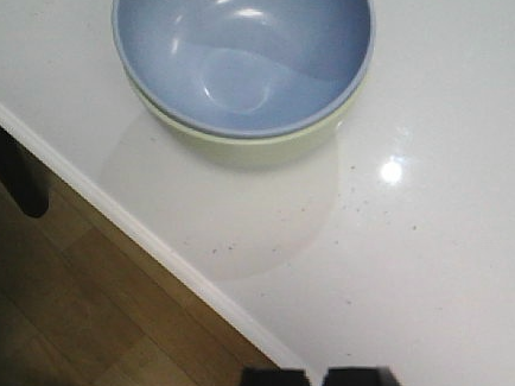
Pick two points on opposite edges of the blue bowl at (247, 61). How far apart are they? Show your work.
Physical size: about 12.3 cm
Opposite edges: (122, 61), (368, 61)
Size in pixels = 368 - 122 = 246 px
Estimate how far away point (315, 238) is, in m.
0.33
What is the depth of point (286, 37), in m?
0.36
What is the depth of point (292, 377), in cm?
10.7
